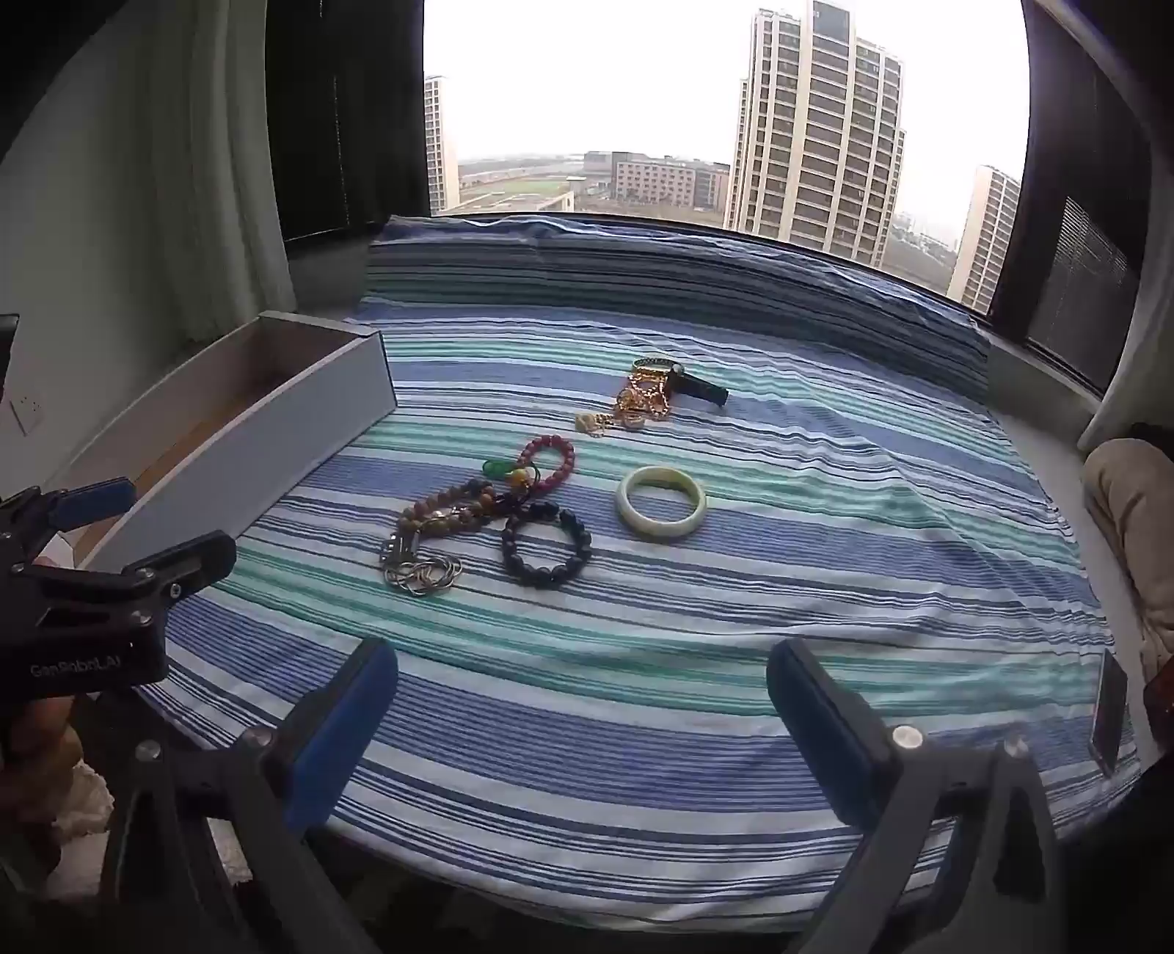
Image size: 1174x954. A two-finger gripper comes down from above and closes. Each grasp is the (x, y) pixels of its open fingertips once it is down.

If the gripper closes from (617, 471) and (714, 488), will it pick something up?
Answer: No

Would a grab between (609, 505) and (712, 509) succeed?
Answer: Yes

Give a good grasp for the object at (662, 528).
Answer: [[610, 492], [712, 513]]

